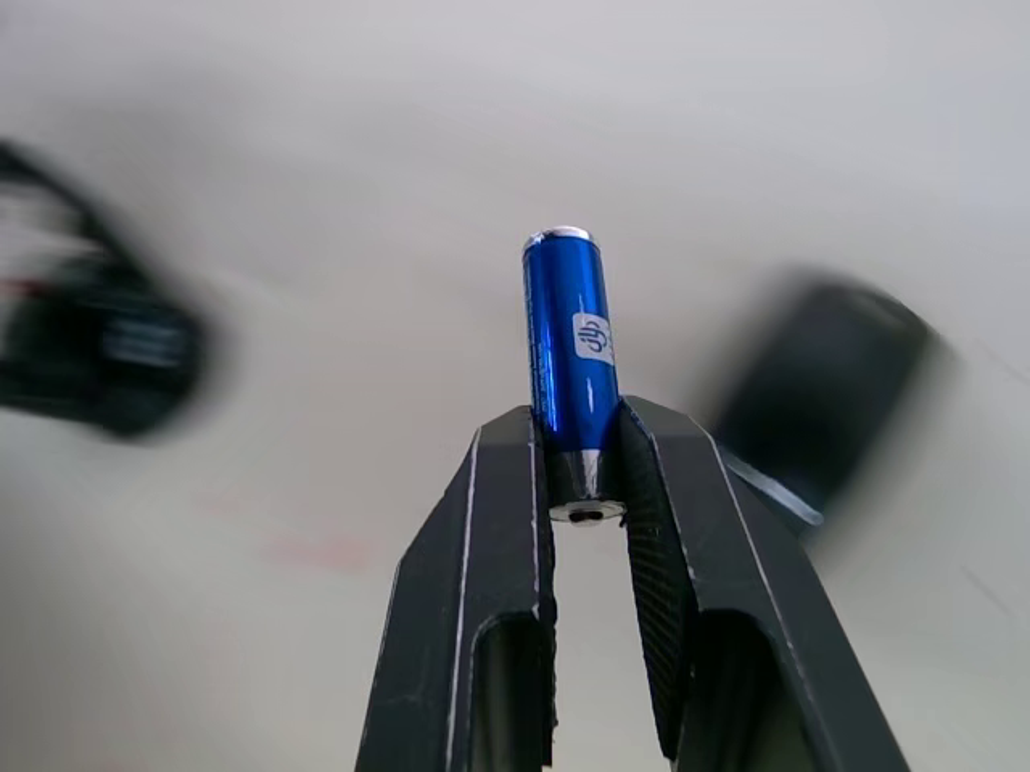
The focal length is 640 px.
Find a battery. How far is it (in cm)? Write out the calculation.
Location: (573, 378)
Endpoints: (531, 377), (615, 372)
Size in the image = √((615 − 531)² + (377 − 372)²) = 84 px
Real size ≈ 1.3 cm
Distance from the camera = focal length × real size ÷ size in the image = 640 × 1.3 ÷ 84 = 9.9 cm
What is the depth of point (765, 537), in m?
0.06
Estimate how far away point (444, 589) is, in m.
0.06
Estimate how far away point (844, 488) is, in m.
0.17
